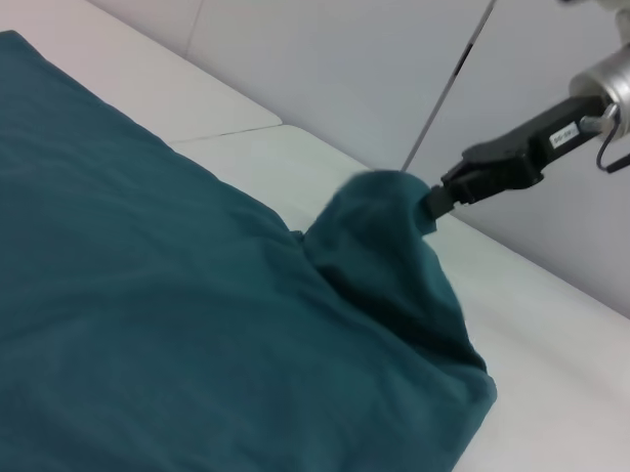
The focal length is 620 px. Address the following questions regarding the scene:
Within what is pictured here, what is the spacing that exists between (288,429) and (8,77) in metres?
0.464

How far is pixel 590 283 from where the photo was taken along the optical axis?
0.760 metres

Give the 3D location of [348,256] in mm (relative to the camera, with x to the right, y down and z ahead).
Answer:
(27, 16, 496)

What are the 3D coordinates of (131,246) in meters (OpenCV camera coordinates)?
(-0.131, 0.007, 0.446)

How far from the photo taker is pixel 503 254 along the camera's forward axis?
0.765 m

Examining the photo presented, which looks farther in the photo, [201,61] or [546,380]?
[201,61]

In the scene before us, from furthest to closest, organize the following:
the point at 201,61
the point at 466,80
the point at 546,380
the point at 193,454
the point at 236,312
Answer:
the point at 201,61
the point at 466,80
the point at 546,380
the point at 236,312
the point at 193,454

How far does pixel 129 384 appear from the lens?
0.333 m

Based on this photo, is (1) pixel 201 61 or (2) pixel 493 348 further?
(1) pixel 201 61

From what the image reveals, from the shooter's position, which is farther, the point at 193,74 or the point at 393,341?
the point at 193,74

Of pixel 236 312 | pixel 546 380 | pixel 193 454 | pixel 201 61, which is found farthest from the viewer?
pixel 201 61

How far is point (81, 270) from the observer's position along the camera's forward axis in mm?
399

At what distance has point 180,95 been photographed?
78.1 cm

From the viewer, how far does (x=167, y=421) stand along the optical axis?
0.322 metres

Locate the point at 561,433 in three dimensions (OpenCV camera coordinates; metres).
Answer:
(0.185, 0.148, 0.472)

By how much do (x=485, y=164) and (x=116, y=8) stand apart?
720 mm

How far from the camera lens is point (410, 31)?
769 millimetres

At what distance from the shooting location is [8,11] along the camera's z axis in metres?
0.784

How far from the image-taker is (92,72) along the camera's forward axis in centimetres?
72.6

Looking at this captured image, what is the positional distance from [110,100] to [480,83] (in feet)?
1.390

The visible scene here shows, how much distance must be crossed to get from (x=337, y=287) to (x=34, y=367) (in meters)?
0.240

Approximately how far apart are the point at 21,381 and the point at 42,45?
0.545 metres

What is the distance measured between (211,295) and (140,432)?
0.451ft
